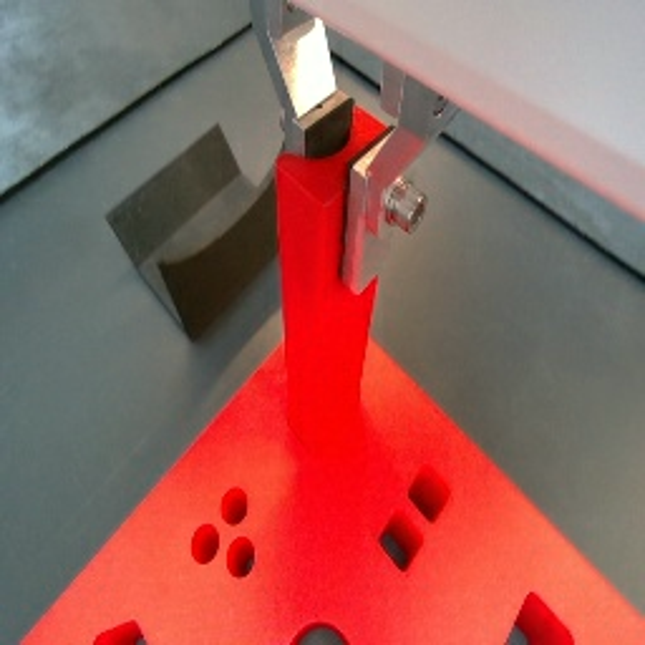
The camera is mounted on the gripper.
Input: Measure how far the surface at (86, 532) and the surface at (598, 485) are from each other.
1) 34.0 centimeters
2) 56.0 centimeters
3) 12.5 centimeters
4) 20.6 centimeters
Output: 1
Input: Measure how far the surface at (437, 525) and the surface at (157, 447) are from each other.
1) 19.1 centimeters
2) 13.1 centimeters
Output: 1
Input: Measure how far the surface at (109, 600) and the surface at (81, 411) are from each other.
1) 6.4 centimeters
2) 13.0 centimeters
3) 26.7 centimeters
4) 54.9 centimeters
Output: 2
